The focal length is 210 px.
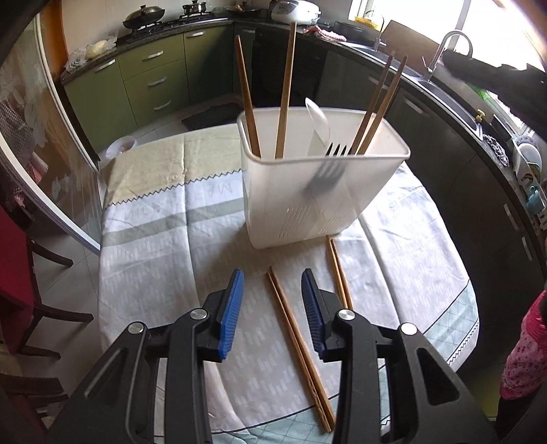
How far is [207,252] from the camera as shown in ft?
0.83

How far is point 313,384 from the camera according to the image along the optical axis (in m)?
0.19

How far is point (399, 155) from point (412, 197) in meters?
0.26

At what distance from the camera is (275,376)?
0.19 meters

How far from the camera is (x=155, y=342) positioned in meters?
0.06

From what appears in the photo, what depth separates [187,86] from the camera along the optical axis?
1.28 m

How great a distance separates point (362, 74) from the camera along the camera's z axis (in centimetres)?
68.9

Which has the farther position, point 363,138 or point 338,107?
point 338,107

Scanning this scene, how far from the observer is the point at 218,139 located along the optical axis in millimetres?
357

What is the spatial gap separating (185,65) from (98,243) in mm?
1312

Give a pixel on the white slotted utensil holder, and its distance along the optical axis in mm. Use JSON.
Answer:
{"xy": [308, 205], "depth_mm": 185}

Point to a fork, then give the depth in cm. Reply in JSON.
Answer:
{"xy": [333, 161], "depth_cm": 13.4}

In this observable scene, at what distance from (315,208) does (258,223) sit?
0.180ft

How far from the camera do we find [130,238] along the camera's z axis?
0.819 feet

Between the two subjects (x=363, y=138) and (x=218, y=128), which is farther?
(x=218, y=128)

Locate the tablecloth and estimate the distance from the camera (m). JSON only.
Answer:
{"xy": [154, 246], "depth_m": 0.249}

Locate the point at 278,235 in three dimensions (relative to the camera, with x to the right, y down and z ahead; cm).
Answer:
(0.7, 1.3, 23.4)

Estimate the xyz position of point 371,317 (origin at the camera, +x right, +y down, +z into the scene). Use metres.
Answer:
(0.130, 0.121, 0.232)

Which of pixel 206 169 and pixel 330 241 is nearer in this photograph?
pixel 330 241

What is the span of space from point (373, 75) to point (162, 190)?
914 mm

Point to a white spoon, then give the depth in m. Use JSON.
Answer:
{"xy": [316, 116], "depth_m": 0.164}
